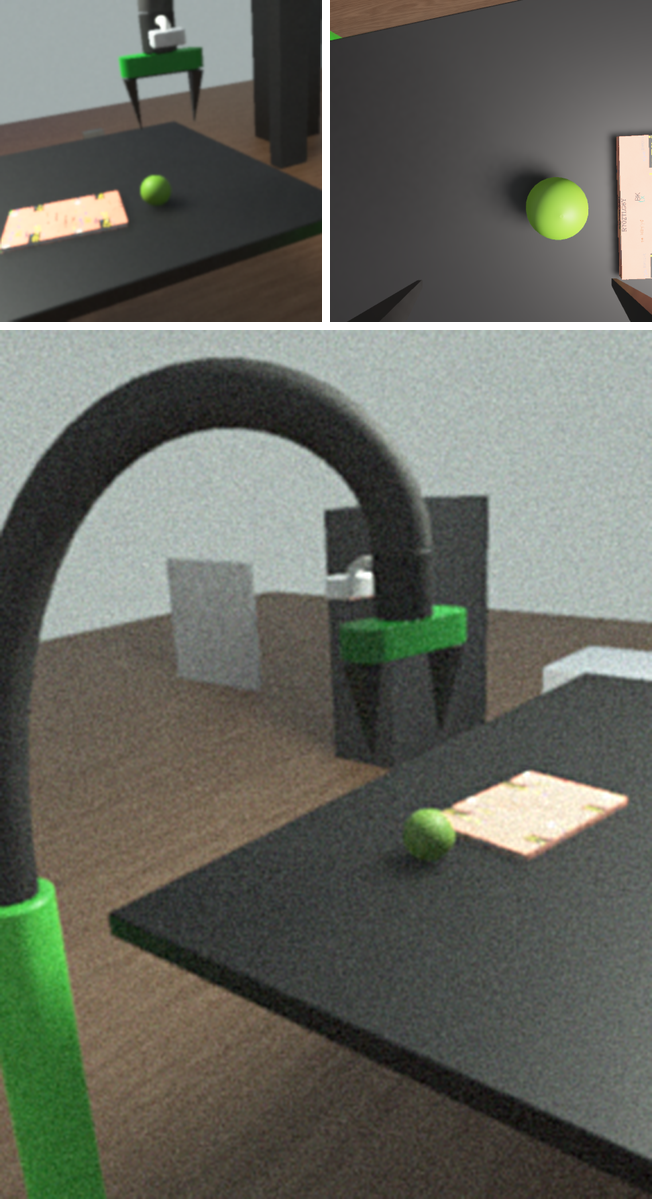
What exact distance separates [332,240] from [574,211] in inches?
10.52

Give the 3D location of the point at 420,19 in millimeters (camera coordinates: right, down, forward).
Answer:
(-223, -447, 909)

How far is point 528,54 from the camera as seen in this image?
0.956ft

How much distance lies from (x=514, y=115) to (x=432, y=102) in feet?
0.289

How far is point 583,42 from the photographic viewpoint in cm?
28.6

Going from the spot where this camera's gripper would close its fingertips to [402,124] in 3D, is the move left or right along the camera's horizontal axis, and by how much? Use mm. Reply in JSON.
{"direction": "left", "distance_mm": 109}

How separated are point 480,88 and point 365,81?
0.122 metres

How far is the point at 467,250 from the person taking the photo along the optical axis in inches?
12.38

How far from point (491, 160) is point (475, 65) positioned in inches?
3.96

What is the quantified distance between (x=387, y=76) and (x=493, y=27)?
12.3cm

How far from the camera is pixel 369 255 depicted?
0.324 meters

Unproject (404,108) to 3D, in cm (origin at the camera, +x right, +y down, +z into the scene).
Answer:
(-9.2, -5.6, 30.7)

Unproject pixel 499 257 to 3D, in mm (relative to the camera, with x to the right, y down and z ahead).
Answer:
(10, 106, 312)

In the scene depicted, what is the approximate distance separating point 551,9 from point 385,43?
0.579 feet

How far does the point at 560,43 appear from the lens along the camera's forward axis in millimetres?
288

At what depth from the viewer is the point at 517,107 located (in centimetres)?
29.7

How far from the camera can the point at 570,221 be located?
0.798ft

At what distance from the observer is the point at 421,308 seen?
1.065 feet

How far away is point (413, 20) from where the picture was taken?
0.911m

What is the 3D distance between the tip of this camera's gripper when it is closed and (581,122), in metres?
0.195
